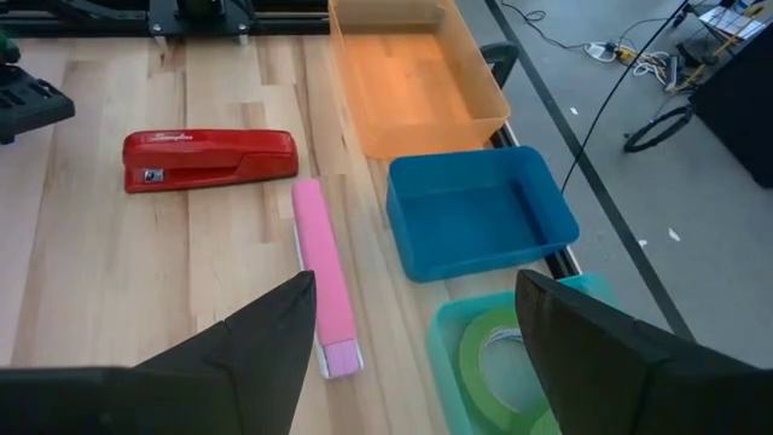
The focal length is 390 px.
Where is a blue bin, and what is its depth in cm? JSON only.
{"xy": [481, 218], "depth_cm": 47.2}
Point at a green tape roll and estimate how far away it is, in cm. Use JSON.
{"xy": [492, 326], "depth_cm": 38.4}
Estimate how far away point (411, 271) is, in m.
0.405
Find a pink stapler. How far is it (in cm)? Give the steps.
Position in the image: (339, 354)
Opposite edges: (304, 180), (343, 376)
Apparent size = sqrt((343 - 304)^2 + (376 - 180)^2) = 200 px
Actual size: about 17.8 cm
Depth = focal length * actual size / apparent size = 390 * 17.8 / 200 = 34.7 cm
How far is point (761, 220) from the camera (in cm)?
172.4
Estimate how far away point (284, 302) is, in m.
0.082
